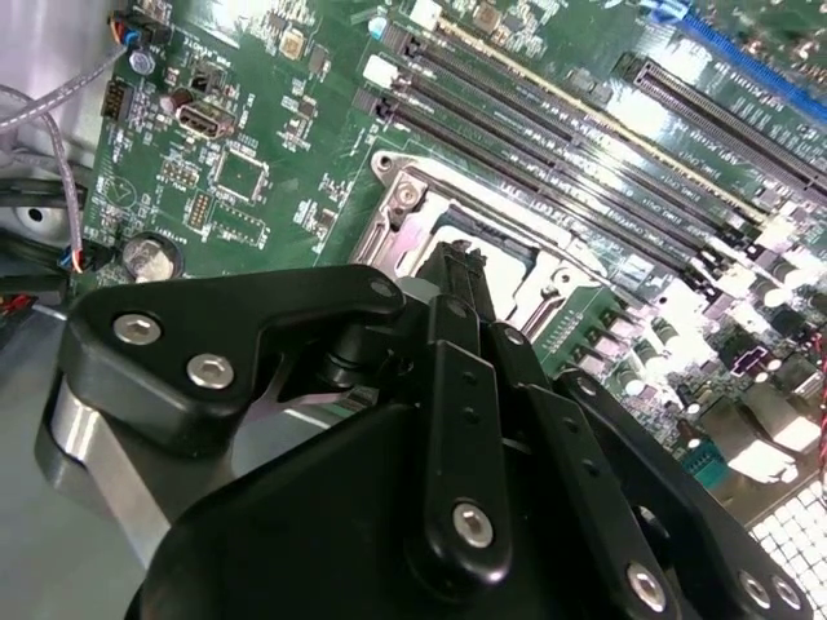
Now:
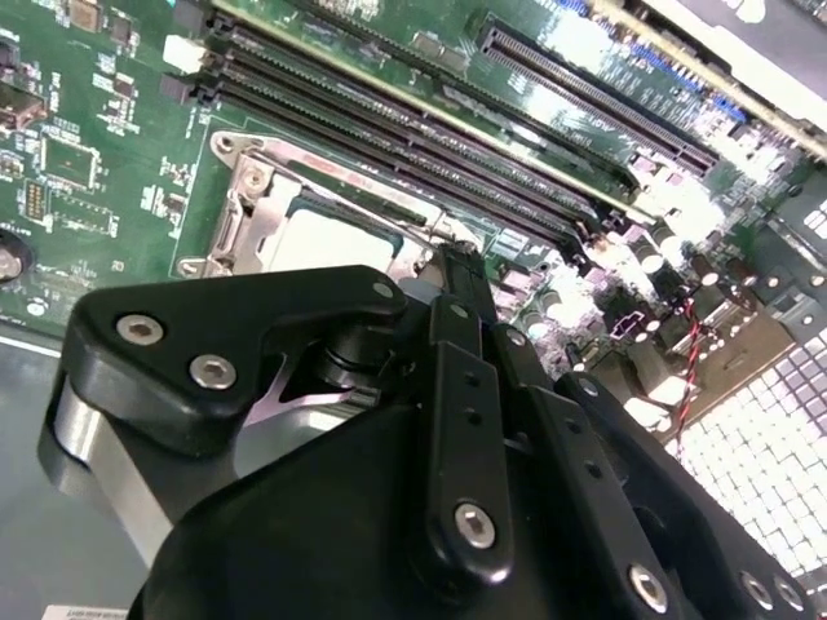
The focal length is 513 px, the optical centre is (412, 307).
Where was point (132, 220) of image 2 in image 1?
[282, 233]
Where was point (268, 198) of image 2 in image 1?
[417, 213]
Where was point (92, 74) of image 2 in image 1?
[282, 96]
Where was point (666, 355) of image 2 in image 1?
[788, 398]
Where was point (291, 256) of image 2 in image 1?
hidden
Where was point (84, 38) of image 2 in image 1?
[285, 64]
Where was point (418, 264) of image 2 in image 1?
[545, 288]
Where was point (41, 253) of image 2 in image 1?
[190, 262]
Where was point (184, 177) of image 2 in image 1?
[339, 193]
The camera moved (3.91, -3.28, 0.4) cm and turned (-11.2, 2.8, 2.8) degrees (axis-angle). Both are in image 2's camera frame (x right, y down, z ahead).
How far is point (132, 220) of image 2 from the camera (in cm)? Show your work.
In image 1: (282, 233)
Lens distortion: small
Corrected for the turn = (282, 233) rotated by (11.2, -2.8, -2.8) degrees = (242, 132)
Parallax in x = 242 - 132 = 110 px
Pixels from centre = 242 - 412 = -170 px
Depth = (focal length × move right - pixels from centre × move ahead) / parallax = (513 × 3.91 - (-170) × 0.4) / 110 = (2005.83 - (-68)) / 110 = 2073.83 / 110 = 18.9 cm
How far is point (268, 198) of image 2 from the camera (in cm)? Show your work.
In image 1: (417, 213)
Lens distortion: small
Corrected for the turn = (417, 213) rotated by (11.2, -2.8, -2.8) degrees = (384, 104)
Parallax in x = 384 - 268 = 116 px
Pixels from centre = 384 - 412 = -28 px
Depth = (focal length × move right - pixels from centre × move ahead) / parallax = (513 × 3.91 - (-28) × 0.4) / 116 = (2005.83 - (-11.2)) / 116 = 2017.03 / 116 = 17.4 cm
